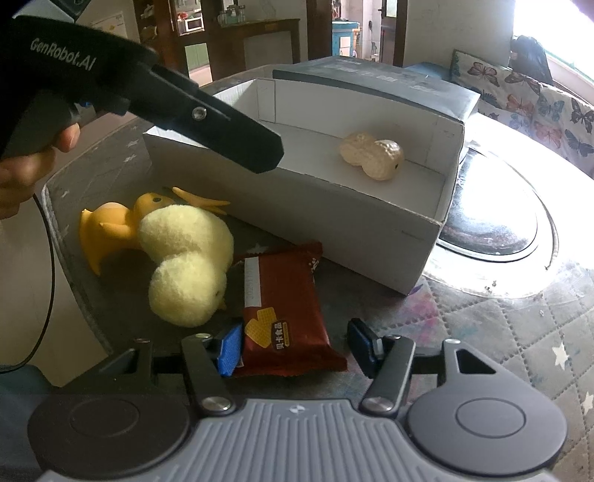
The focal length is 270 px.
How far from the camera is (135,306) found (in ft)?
0.600

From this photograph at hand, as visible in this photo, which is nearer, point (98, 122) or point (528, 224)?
point (528, 224)

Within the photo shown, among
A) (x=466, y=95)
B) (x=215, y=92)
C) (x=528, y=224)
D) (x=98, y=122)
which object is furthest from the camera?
(x=98, y=122)

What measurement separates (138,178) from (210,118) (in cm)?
27.6

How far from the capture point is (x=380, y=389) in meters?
0.061

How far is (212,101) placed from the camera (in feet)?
0.284

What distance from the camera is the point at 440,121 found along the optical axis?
237mm

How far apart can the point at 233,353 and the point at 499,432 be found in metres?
0.101

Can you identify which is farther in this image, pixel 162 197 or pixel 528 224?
pixel 528 224

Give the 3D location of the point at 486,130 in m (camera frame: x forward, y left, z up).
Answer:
(0.383, -0.349, 0.230)

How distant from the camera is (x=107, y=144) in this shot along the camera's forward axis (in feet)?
1.290

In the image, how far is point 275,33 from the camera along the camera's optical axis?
5.920 ft

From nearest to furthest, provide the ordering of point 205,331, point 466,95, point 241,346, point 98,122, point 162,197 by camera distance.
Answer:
point 241,346 → point 205,331 → point 162,197 → point 466,95 → point 98,122

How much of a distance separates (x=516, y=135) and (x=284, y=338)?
595 millimetres

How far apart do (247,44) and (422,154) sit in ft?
6.994

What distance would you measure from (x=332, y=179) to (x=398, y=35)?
6.805 feet

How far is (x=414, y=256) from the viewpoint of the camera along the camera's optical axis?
0.152 meters

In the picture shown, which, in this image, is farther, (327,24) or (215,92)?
(327,24)

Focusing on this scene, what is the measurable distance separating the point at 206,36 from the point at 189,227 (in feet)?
7.506

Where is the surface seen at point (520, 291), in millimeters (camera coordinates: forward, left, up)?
(176, -189, -31)

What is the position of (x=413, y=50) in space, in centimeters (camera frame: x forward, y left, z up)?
(145.4, -84.3, 148.8)

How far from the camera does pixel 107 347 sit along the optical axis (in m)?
0.161

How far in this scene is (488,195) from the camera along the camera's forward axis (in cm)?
25.9
